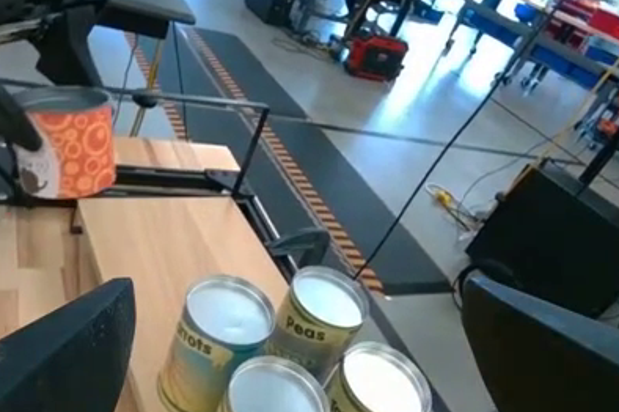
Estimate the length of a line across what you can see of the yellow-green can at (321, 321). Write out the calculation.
Physical span ≈ 6.1 cm
Opposite edges: (283, 302), (352, 336)
Span in pixels = √((352 − 283)² + (336 − 302)²) = 77 px
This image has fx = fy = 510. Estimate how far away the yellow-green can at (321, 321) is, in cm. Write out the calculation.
Depth = focal length × physical span ÷ span in pixels = 510 × 6.1 ÷ 77 = 40.4 cm
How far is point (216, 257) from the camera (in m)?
0.566
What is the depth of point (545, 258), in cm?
225.6
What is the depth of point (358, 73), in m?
4.486
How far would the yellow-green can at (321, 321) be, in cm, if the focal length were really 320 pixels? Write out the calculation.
Depth = focal length × physical span ÷ span in pixels = 320 × 6.1 ÷ 77 = 25.4 cm
